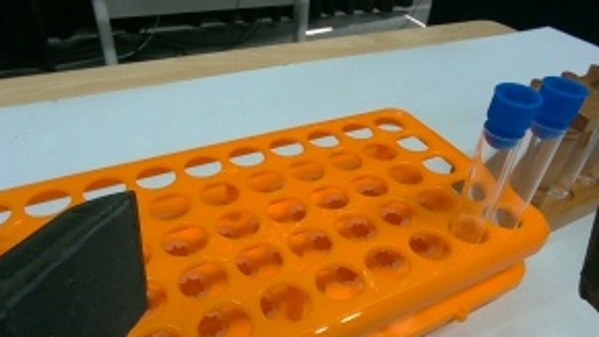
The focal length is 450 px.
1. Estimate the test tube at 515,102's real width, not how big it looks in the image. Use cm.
1.5 centimetres.
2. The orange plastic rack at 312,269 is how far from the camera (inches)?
6.8 inches.
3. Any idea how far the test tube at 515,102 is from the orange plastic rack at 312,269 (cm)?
9.6 centimetres.
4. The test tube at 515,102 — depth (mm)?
158 millimetres.
